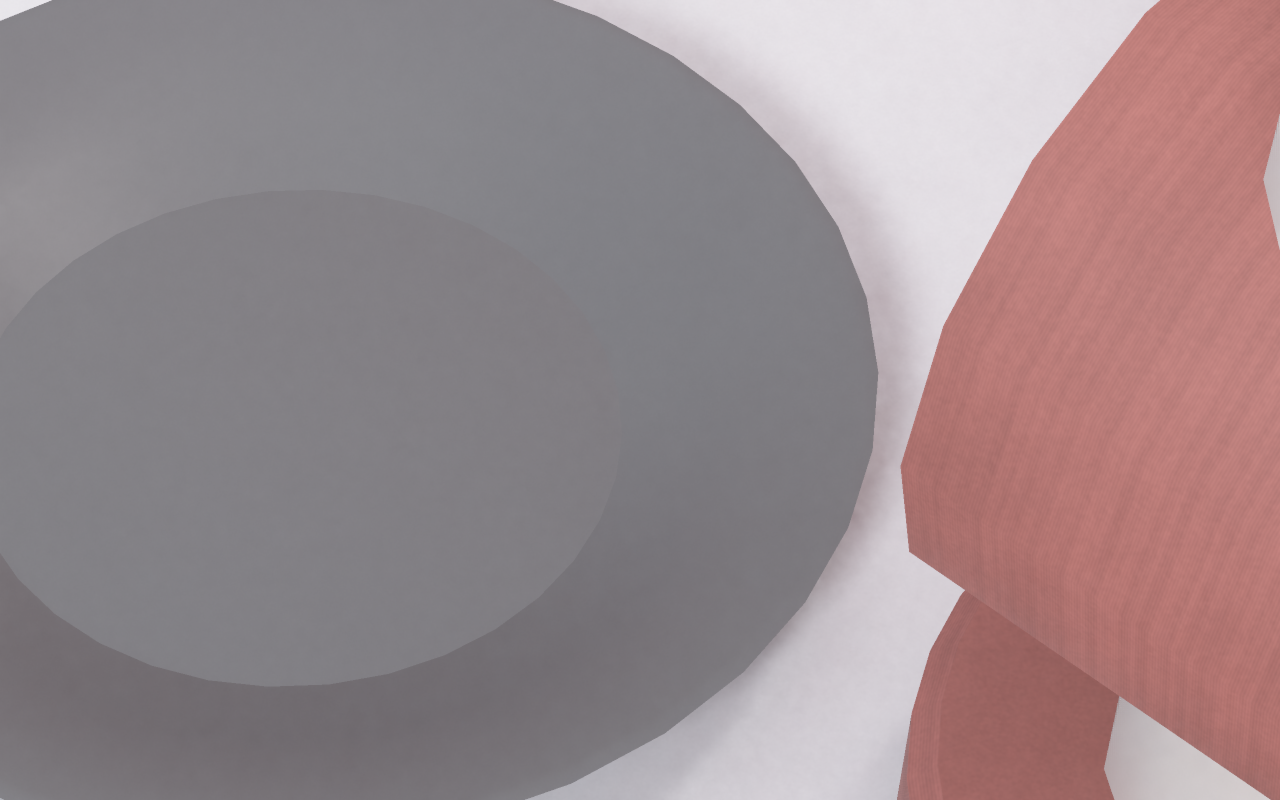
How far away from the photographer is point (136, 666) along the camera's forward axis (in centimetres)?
51.5

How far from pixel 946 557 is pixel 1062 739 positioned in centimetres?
5.9

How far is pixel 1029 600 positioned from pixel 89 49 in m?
0.24

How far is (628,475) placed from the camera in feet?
1.78

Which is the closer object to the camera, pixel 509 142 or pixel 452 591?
pixel 452 591

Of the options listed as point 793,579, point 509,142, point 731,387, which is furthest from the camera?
point 509,142

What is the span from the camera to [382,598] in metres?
0.53

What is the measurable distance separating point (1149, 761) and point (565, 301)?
158mm

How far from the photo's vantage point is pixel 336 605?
0.53 m

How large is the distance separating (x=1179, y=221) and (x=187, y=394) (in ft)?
0.70

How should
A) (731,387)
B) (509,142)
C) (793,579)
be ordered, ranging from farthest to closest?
(509,142), (731,387), (793,579)

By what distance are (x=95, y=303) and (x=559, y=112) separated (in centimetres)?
8.7

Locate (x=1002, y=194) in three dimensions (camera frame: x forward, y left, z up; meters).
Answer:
(0.596, -0.065, 0.037)

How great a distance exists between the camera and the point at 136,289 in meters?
0.57

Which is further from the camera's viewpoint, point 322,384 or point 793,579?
point 322,384

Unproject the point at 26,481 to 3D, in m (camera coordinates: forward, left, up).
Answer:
(0.539, 0.099, -0.013)

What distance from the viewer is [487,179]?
58.3 centimetres

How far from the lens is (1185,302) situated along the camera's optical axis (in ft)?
1.27

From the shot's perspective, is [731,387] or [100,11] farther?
[100,11]

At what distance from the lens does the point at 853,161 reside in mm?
600

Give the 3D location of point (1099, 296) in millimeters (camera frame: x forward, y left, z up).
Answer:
(393, -54, 12)

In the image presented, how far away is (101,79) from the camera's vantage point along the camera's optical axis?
58.4 cm

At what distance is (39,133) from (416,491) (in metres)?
0.10
